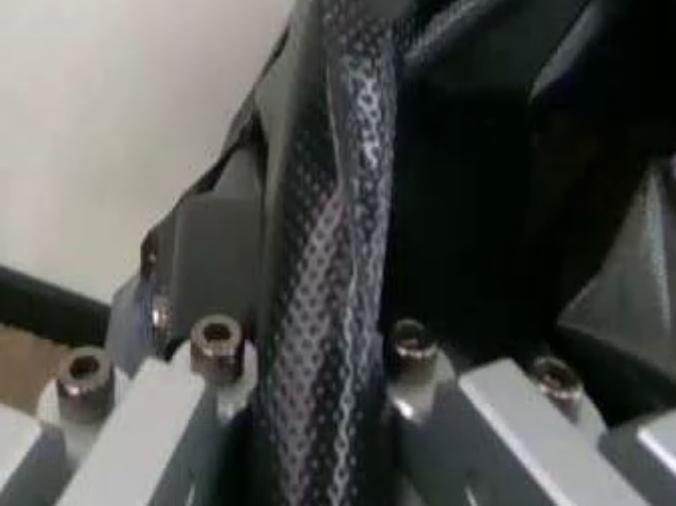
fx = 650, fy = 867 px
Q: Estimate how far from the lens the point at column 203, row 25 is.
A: roughly 42.9 cm
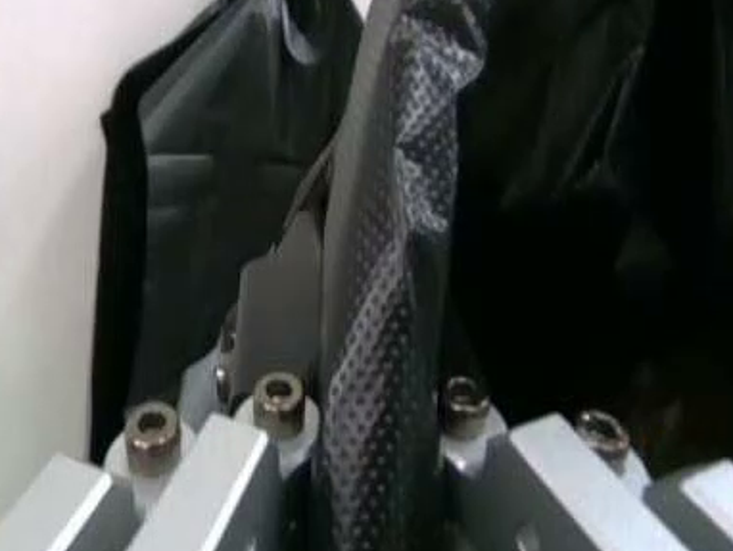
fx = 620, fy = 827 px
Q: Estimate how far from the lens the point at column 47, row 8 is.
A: roughly 37.3 cm
